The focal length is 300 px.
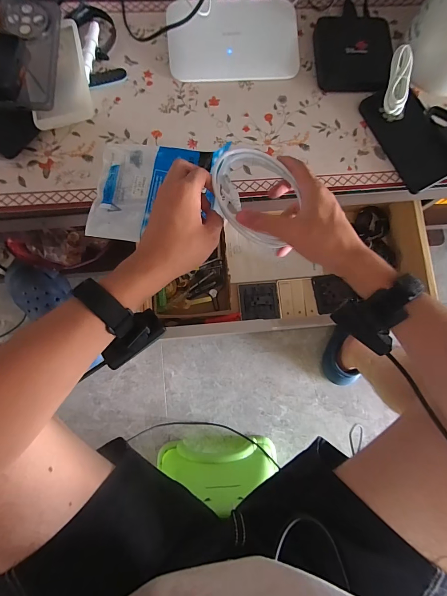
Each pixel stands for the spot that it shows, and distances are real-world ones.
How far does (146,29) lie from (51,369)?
526 millimetres

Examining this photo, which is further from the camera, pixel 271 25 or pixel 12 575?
pixel 271 25

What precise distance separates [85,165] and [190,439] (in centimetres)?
67.0

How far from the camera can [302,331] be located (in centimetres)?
83.4

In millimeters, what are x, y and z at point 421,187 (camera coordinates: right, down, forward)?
(292, -163, 442)

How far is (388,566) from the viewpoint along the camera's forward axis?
31.8cm

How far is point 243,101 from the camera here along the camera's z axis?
1.512 feet

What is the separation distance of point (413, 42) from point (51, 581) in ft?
2.688

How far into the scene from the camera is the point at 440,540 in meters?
0.301

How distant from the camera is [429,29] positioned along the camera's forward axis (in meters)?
0.422

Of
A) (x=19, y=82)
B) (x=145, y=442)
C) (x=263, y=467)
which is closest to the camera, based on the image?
(x=19, y=82)

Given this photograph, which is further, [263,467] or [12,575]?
[263,467]

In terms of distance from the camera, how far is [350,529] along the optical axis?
0.353m

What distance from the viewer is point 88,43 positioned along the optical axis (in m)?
0.427

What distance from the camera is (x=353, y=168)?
45.5cm

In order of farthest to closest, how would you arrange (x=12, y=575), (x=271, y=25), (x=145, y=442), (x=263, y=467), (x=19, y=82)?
1. (x=145, y=442)
2. (x=263, y=467)
3. (x=271, y=25)
4. (x=19, y=82)
5. (x=12, y=575)

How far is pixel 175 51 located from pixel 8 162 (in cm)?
29.4

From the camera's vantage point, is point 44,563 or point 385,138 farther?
point 385,138

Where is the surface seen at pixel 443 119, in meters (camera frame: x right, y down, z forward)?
(0.344, -0.280, 0.469)

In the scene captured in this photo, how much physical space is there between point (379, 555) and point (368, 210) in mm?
602

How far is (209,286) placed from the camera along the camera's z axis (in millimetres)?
648

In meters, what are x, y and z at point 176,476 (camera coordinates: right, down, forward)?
(-0.100, 0.376, 0.632)

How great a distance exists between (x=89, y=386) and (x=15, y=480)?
1.786ft
